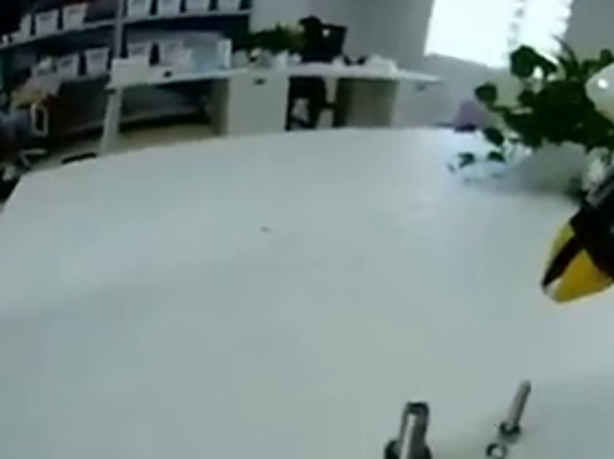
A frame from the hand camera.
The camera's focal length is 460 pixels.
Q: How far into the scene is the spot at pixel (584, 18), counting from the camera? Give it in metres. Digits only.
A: 2.47
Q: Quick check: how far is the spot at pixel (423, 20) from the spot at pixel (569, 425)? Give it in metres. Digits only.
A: 4.77
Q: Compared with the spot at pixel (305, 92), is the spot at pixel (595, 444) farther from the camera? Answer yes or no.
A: no
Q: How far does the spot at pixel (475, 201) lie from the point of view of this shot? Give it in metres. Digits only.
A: 0.83
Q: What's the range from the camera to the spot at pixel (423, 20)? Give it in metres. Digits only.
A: 4.38
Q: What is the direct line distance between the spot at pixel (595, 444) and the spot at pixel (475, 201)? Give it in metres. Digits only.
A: 0.58
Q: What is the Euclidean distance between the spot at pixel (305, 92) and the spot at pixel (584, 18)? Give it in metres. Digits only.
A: 2.53
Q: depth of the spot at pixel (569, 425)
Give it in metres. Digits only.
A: 0.33
